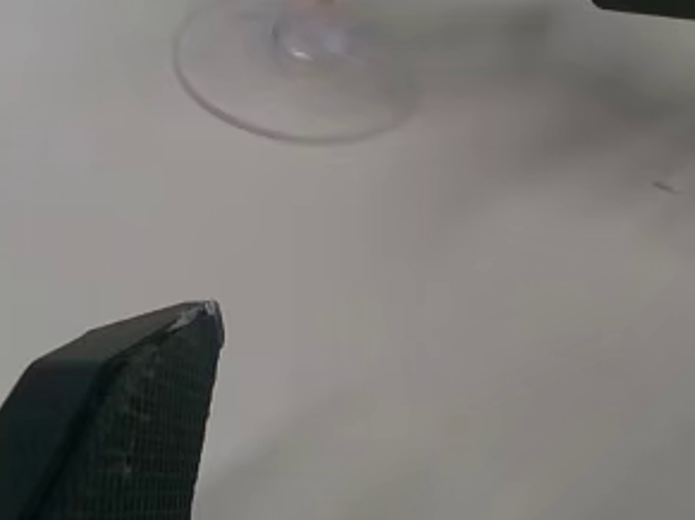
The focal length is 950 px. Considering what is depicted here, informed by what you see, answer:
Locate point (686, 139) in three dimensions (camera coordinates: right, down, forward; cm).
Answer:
(9.6, -3.4, 25.7)

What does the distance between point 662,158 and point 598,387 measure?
0.087 m

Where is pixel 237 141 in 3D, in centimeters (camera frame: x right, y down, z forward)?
(-2.6, -2.9, 23.4)

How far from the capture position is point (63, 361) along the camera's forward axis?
84 millimetres

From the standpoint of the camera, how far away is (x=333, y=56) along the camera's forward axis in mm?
263

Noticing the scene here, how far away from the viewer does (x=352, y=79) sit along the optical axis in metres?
0.257

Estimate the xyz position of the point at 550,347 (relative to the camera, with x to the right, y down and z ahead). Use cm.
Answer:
(4.3, 1.9, 19.7)

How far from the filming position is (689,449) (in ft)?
0.590

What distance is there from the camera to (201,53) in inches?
10.09

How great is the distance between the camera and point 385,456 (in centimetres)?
17.4

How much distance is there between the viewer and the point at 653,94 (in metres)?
0.269

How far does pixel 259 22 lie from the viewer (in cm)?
26.9

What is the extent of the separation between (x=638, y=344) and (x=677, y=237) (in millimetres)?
41

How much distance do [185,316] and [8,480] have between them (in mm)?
32

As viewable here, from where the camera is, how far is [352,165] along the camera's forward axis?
233 millimetres

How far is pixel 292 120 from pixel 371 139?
2.0 centimetres
